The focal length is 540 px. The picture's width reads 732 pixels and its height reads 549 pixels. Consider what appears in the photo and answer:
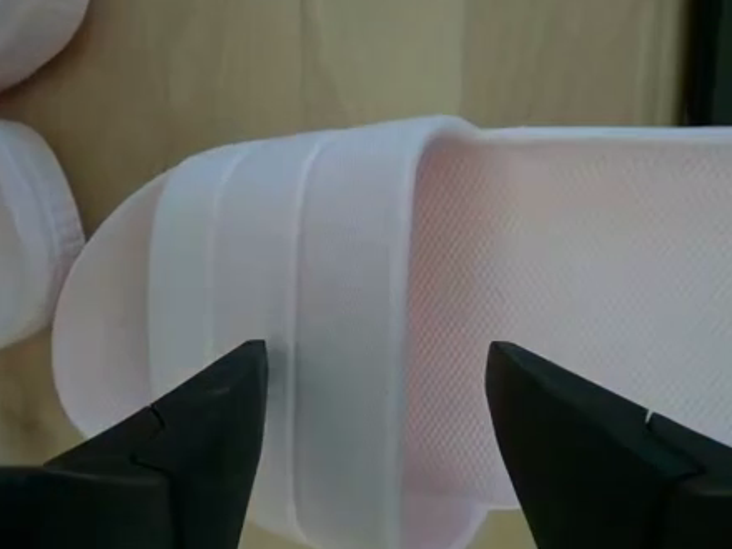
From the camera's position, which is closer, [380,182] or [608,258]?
[380,182]

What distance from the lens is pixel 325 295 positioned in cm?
10.8

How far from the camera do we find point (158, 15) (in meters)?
0.168

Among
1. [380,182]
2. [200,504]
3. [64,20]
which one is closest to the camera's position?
[200,504]

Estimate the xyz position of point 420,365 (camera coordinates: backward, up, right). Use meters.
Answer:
(-0.143, -0.024, 0.014)

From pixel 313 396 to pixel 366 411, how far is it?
0.040ft

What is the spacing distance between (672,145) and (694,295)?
0.107 ft

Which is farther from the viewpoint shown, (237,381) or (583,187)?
(583,187)

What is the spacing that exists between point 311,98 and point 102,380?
0.110 metres

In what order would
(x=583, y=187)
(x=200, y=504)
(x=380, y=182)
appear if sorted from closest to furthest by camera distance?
(x=200, y=504) → (x=380, y=182) → (x=583, y=187)

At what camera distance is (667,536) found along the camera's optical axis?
0.199ft

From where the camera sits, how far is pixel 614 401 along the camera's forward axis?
0.263 ft

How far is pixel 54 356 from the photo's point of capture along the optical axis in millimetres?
169

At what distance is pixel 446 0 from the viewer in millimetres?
147

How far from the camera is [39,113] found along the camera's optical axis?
0.184 metres

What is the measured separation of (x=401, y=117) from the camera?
0.503 feet

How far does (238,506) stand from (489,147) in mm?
93

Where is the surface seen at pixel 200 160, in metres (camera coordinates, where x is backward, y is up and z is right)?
(-0.132, 0.029, -0.042)

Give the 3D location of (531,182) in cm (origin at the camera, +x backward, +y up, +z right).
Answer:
(-12.9, 2.2, 3.8)

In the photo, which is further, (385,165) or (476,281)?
(476,281)

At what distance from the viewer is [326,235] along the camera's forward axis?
0.352 feet

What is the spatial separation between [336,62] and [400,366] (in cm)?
9.7
